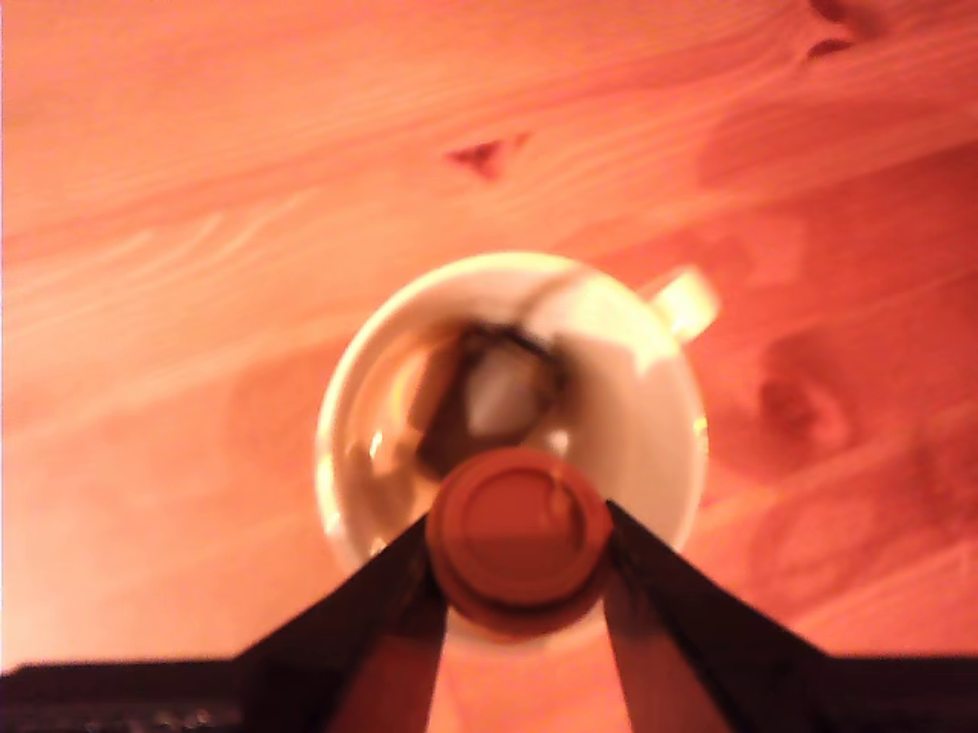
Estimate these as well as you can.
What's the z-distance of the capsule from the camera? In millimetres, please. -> 105 millimetres.
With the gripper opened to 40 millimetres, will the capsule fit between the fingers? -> Yes.
